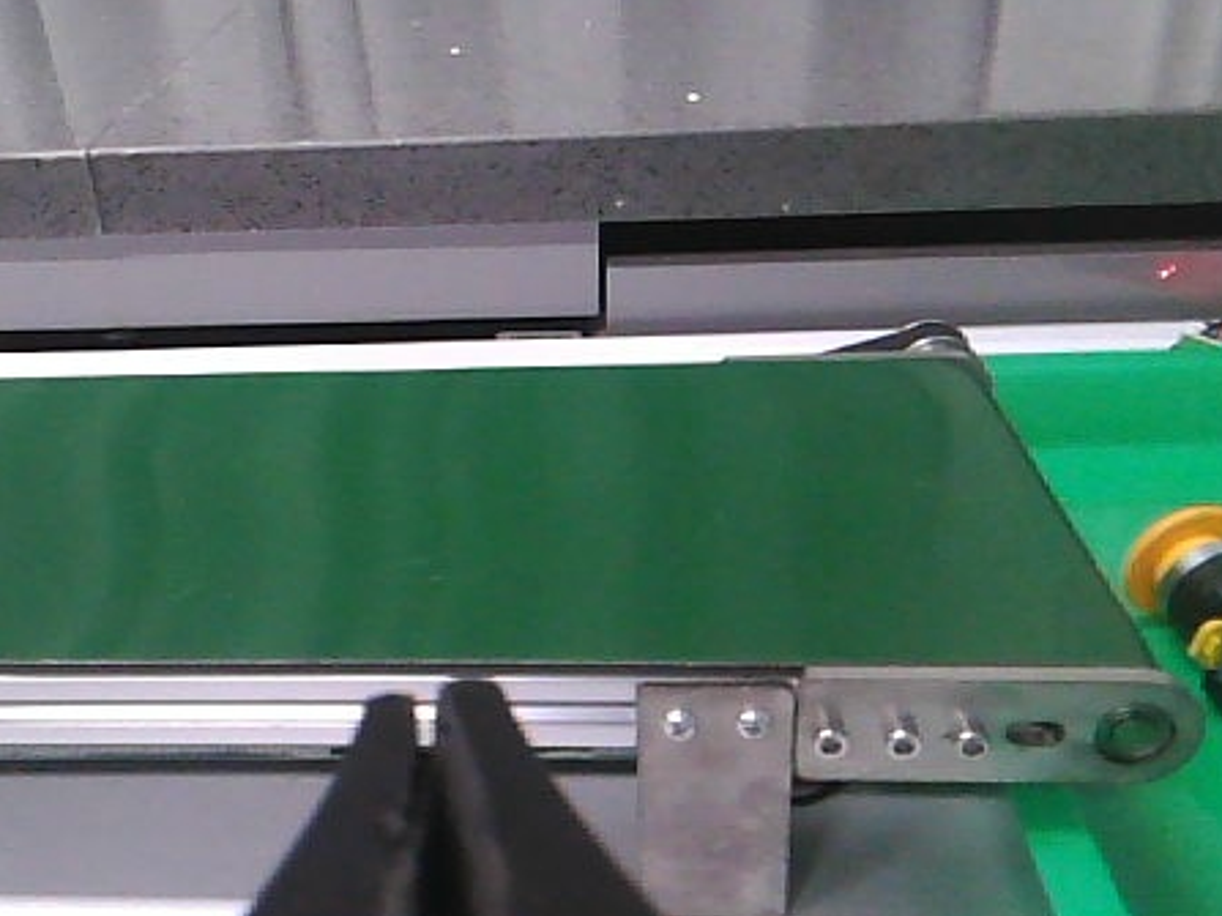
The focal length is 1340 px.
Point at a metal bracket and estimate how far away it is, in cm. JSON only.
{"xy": [712, 739], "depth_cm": 29.5}
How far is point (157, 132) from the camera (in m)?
0.604
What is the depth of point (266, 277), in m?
0.612
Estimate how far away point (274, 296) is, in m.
0.617
